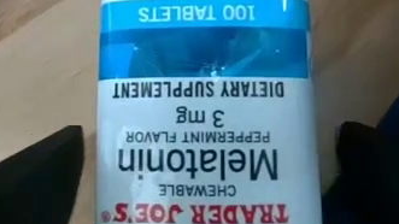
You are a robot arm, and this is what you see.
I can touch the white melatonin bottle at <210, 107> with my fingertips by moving 0 cm left, 2 cm up and 2 cm back.
